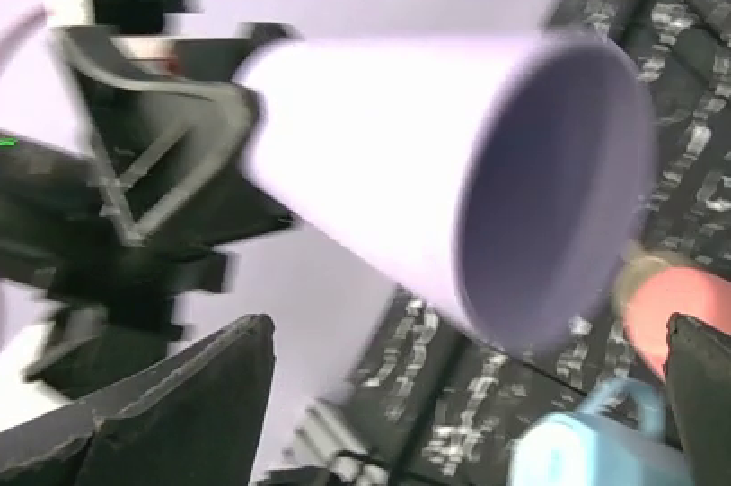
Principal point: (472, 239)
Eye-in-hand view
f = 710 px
**Locate the light blue mug relative to the gripper fingertips. Express the answer as x, y, z in m on the camera axes x forward, y left, z up.**
(0.206, -0.066, -0.104)

**In the camera frame (x forward, y left, z up), what are the coordinates of the pink cup if the origin is placed at the point where the gripper's fingertips meet? Use m.**
(0.216, -0.117, -0.009)

